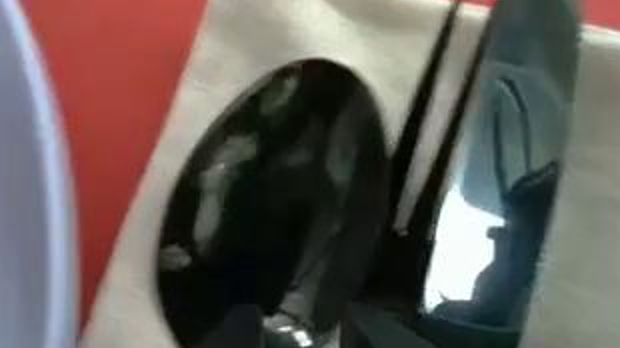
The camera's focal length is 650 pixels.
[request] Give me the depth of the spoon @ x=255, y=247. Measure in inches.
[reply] 5 inches, roughly.
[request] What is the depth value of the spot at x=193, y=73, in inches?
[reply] About 6 inches.
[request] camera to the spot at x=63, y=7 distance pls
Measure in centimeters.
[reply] Looks like 16 centimeters.
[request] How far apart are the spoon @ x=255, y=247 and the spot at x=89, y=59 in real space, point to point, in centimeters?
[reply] Close to 7 centimeters.
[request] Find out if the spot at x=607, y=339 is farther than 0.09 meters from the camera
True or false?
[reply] true
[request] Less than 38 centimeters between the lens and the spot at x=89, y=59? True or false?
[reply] true
